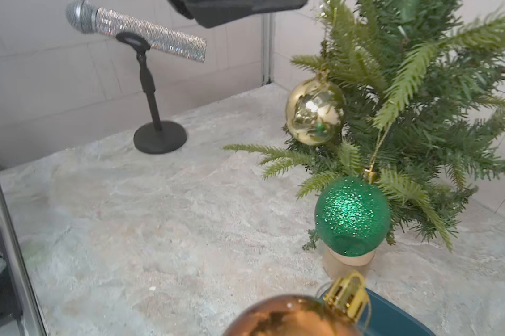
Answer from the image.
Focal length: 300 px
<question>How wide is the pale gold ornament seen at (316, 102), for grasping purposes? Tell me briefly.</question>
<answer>5.3 centimetres wide.</answer>
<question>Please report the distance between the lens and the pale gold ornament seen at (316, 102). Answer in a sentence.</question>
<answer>It's 26.4 centimetres away.</answer>
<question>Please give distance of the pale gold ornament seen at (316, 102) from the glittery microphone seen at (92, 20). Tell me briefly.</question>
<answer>Around 48.8 centimetres.</answer>
